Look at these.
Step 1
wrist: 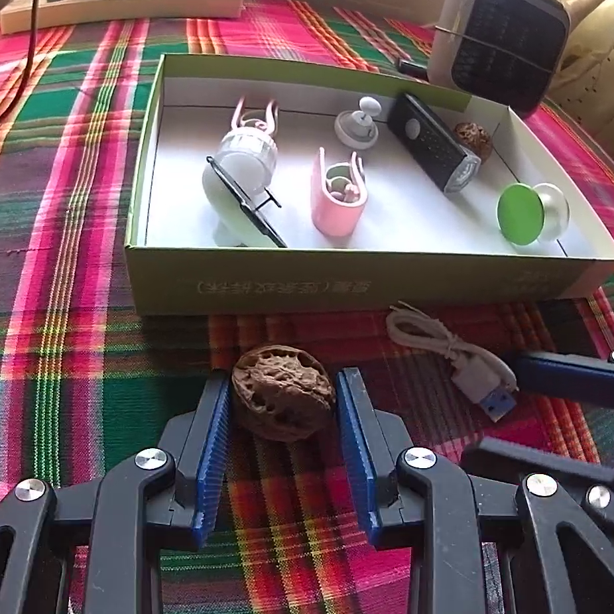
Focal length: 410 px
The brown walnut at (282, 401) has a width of 0.028 m.
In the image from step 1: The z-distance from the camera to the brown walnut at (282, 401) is 0.104 m.
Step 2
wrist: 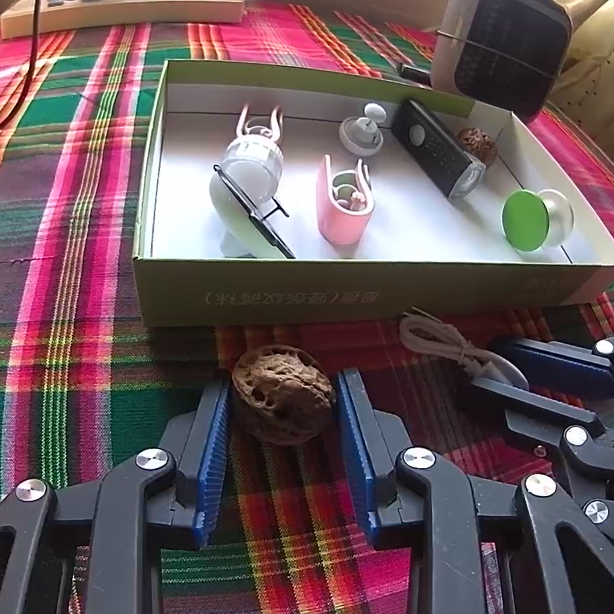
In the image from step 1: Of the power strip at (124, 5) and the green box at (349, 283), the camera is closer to the green box.
